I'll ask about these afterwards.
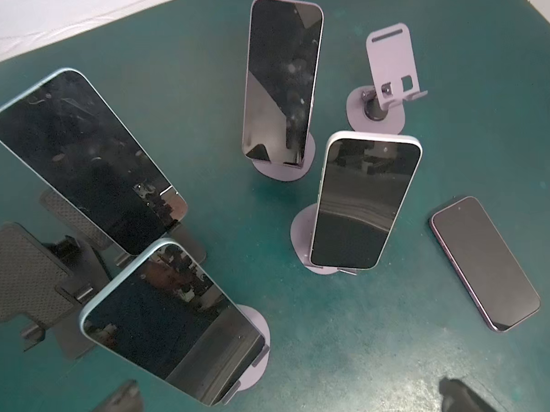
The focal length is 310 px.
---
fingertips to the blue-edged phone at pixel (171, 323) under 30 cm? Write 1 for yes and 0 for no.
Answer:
1
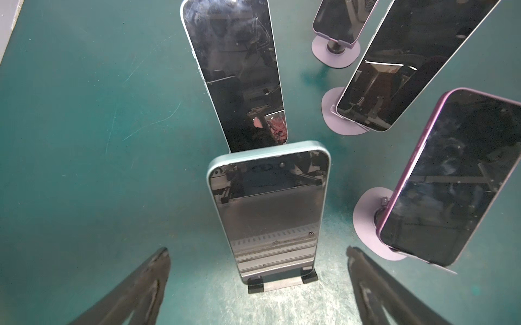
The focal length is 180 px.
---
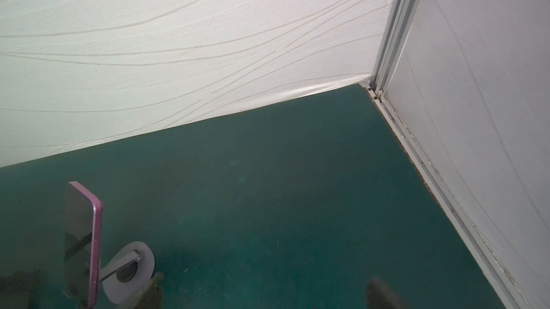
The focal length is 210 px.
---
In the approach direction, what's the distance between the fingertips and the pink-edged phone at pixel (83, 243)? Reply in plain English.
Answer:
Roughly 12.9 cm.
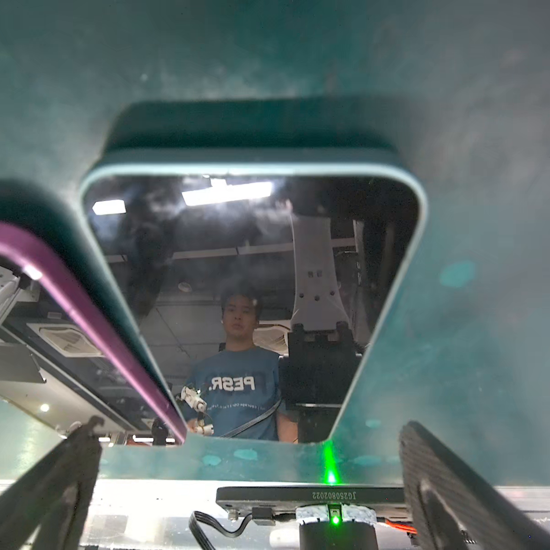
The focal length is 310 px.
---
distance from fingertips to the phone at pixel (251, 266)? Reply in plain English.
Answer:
5.4 cm away.
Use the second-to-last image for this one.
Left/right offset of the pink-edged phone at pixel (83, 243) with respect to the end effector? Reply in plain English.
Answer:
21.8 cm left.
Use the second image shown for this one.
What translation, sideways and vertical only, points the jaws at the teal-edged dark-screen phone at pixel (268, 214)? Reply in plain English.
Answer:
0.9 cm right and 0.0 cm up to line up with the teal-edged dark-screen phone at pixel (268, 214).
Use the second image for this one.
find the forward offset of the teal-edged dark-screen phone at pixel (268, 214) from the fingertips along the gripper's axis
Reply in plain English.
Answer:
About 3.1 cm.
